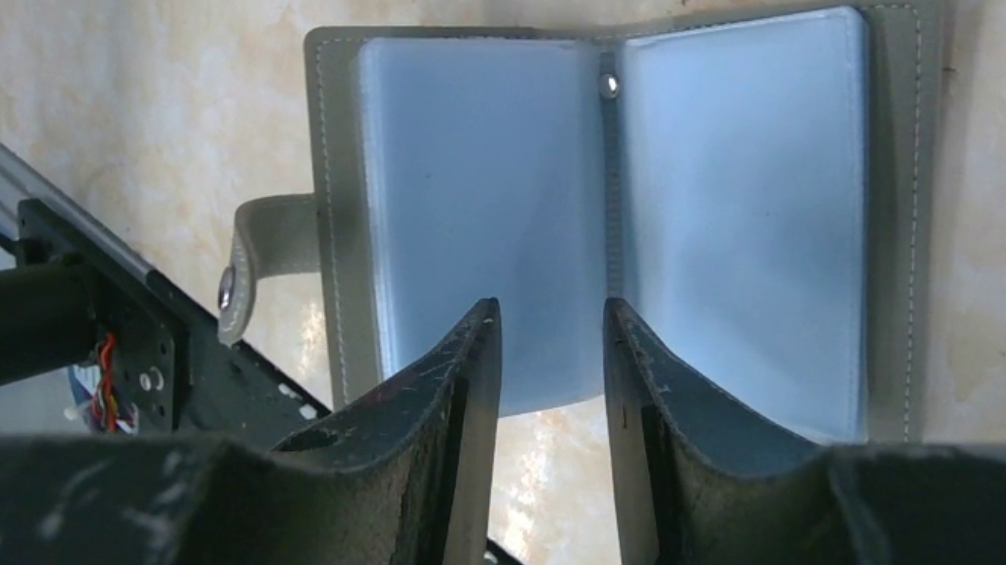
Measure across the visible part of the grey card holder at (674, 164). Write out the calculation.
Real size ≈ 14.1 cm
Opposite edges: (315, 183), (926, 220)
Size in the image = sqrt((926 - 315)^2 + (220 - 183)^2) = 612 px
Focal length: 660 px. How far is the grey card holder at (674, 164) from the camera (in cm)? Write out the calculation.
Distance = focal length * real size / size in the image = 660 * 14.1 / 612 = 15.2 cm
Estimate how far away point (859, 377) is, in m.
0.140
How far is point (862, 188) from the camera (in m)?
0.132
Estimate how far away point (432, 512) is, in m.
0.071
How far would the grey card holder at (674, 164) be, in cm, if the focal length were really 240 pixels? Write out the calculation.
Distance = focal length * real size / size in the image = 240 * 14.1 / 612 = 5.5 cm
